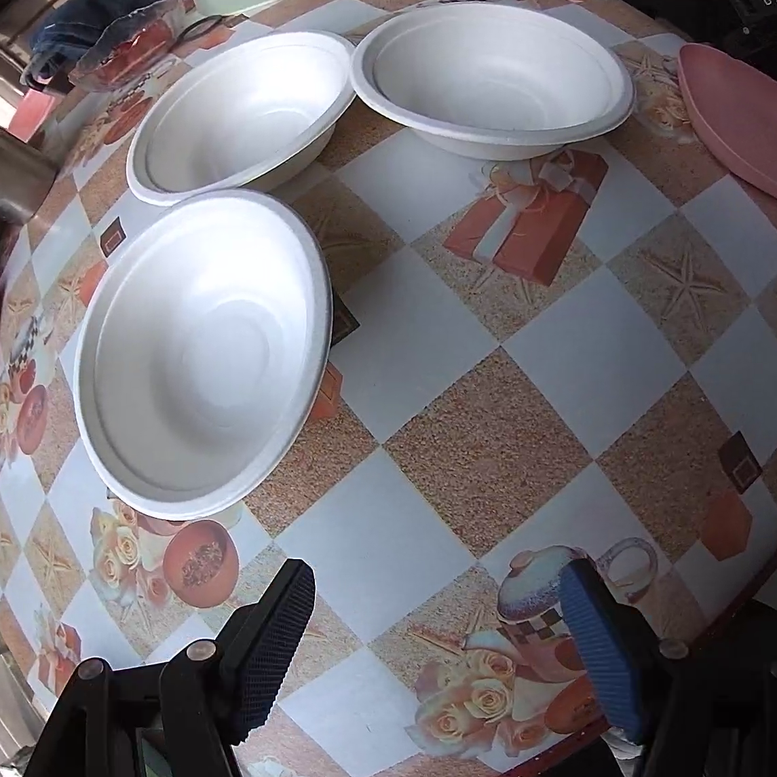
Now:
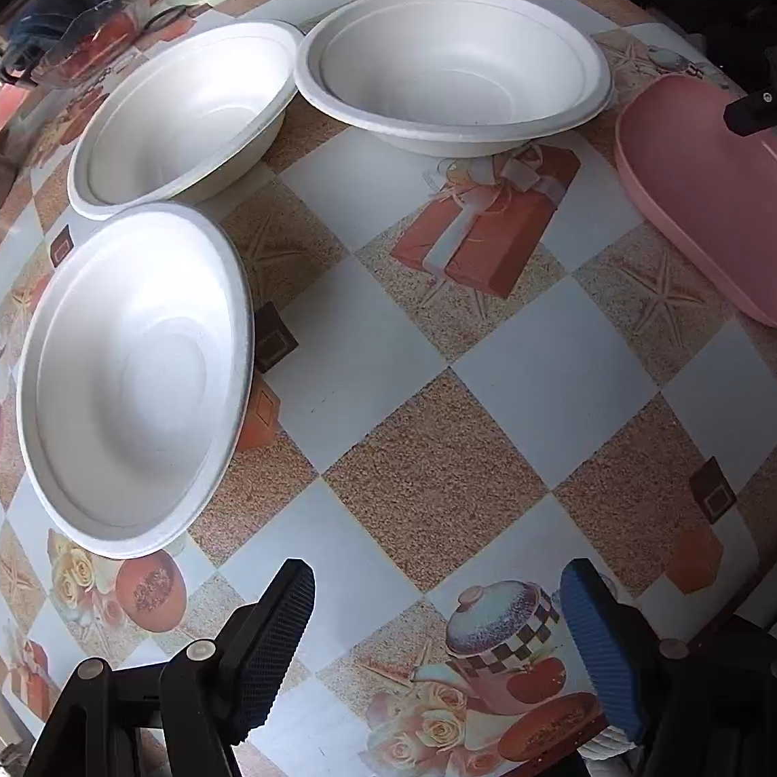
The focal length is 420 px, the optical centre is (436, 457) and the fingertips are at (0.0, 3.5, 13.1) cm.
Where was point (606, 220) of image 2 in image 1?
[633, 216]
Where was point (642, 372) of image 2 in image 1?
[672, 353]
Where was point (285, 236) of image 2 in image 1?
[343, 228]
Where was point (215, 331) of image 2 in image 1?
[278, 312]
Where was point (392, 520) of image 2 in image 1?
[449, 487]
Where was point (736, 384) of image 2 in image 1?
[756, 365]
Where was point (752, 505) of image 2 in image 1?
[776, 477]
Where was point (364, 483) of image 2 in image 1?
[423, 452]
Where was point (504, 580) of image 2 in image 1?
[553, 545]
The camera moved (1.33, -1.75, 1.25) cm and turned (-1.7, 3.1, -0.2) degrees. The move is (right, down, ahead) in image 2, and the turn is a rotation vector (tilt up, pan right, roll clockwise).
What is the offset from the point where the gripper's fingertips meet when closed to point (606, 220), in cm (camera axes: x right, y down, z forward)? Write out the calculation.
In image 1: (633, 216)
Lens distortion: too large to triangulate
Depth ≈ 15.9 cm
Right of the camera ≈ 7.8 cm
Down from the camera ≈ -10.9 cm
Offset = (right, down, depth) − fingertips = (7.8, -10.9, 15.9) − (0.0, 3.5, 13.1) = (7.8, -14.4, 2.8) cm
Between the fingers? no
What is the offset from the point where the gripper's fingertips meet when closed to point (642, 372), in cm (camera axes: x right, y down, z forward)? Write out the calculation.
In image 1: (672, 353)
Lens distortion: too large to triangulate
Depth ≈ 16.3 cm
Right of the camera ≈ 8.9 cm
Down from the camera ≈ -3.6 cm
Offset = (right, down, depth) − fingertips = (8.9, -3.6, 16.3) − (0.0, 3.5, 13.1) = (8.9, -7.1, 3.2) cm
Between the fingers? no
